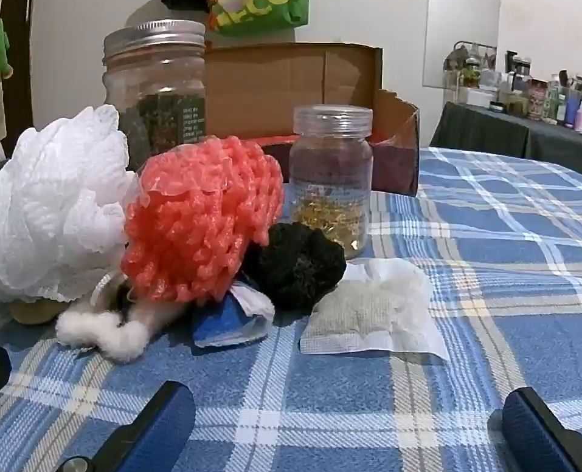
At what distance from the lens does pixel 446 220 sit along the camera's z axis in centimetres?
24.2

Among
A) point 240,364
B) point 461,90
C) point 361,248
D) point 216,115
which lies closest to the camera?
point 240,364

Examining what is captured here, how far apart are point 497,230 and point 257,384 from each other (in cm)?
19.6

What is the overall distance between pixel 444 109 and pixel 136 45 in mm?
1391

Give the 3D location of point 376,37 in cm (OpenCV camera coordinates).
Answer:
(28.8, -75.5, 124.4)

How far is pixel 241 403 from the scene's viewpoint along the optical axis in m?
0.109

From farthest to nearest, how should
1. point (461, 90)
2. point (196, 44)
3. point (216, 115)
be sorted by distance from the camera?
point (461, 90) → point (216, 115) → point (196, 44)

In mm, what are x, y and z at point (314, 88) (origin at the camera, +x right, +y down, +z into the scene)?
(28, -208, 502)

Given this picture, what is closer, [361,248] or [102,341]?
[102,341]

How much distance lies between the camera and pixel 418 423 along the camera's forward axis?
0.316 feet

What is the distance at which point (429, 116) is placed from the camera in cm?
134.2

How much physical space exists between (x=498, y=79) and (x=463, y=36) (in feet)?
0.739

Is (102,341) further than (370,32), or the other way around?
(370,32)

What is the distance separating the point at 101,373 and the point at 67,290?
3.7 centimetres

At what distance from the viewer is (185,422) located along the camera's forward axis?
0.096m

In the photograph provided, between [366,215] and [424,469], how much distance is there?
0.141 m

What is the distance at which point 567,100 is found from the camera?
42.22 inches

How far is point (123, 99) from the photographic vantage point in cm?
16.6

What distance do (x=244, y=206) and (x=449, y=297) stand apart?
99 mm

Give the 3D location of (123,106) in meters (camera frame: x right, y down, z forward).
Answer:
(-0.085, -0.066, 0.167)

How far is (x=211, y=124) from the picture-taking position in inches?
20.97

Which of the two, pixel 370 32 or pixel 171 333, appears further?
pixel 370 32

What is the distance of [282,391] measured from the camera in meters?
0.113
